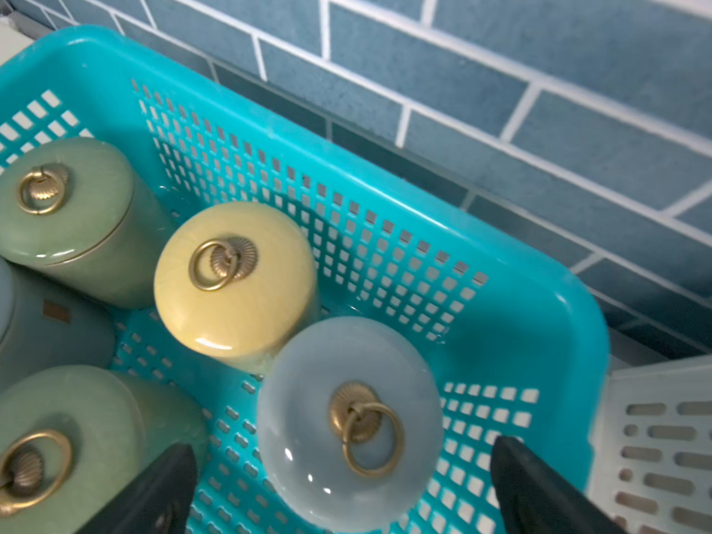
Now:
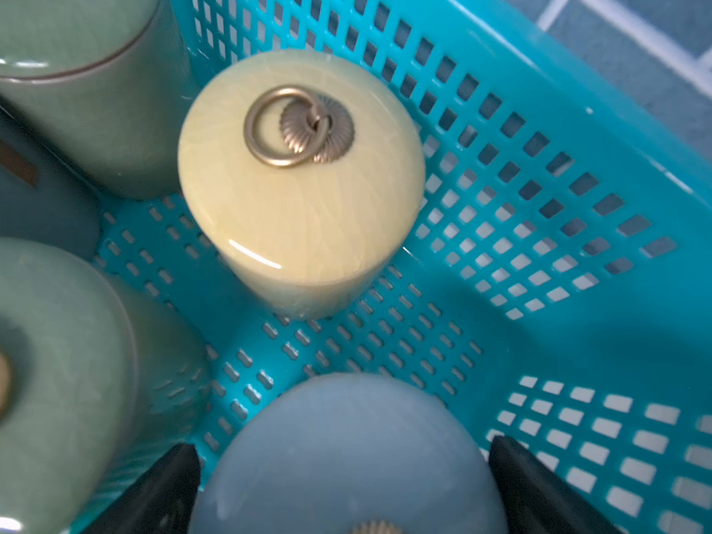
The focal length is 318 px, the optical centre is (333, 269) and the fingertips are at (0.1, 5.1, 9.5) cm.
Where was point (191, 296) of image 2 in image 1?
[188, 372]
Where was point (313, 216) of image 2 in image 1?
[238, 315]
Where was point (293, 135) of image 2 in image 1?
[219, 267]
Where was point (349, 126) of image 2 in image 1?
[253, 253]
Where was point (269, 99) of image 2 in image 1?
[200, 250]
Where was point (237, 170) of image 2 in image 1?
[188, 297]
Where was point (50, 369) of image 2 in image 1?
[92, 440]
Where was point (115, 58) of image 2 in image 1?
[111, 234]
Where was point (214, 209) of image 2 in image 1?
[178, 323]
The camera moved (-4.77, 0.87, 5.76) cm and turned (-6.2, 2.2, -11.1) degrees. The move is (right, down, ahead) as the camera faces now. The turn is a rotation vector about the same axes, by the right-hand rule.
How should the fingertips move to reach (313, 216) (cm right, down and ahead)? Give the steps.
Same point in image 1: (238, 315)
Lens distortion: small
Corrected for the turn = (238, 315) rotated by (6.2, -2.2, 11.1) degrees = (221, 260)
Shift in x = 221 - 313 = -92 px
Pixels from centre = 221 - 333 = -112 px
Depth = (focal length * move right - pixels from centre * move ahead) / shift = (318 * (-4.77) - (-112) * 5.76) / (-92) = (-1516.86 - (-645.12)) / (-92) = -871.74 / (-92) = 9.5 cm
Right of the camera = (x - centre x) * depth / focal length = (313 - 333) * 9.5 / 318 = -0.6 cm
Down from the camera = (y - centre y) * depth / focal length = (216 - 269) * 9.5 / 318 = -1.6 cm
Offset = (right, down, depth) - fingertips = (-0.6, -1.6, 9.5) - (0.1, 5.1, 9.5) = (-0.7, -6.7, 0.0) cm
Between the fingers? no
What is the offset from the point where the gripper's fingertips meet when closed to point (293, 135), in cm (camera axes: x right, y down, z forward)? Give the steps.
Same point in image 1: (219, 267)
Lens distortion: small
Corrected for the turn = (219, 267) rotated by (6.2, -2.2, 11.1) degrees = (210, 209)
Shift in x = 210 - 293 = -83 px
Pixels from centre = 210 - 333 = -123 px
Depth = (focal length * move right - pixels from centre * move ahead) / shift = (318 * (-4.77) - (-123) * 5.76) / (-83) = (-1516.86 - (-708.48)) / (-83) = -808.38 / (-83) = 9.7 cm
Right of the camera ~ -1.2 cm
Down from the camera ~ -3.9 cm
Offset = (right, down, depth) - fingertips = (-1.2, -3.9, 9.7) - (0.1, 5.1, 9.5) = (-1.3, -9.0, 0.2) cm
Between the fingers? no
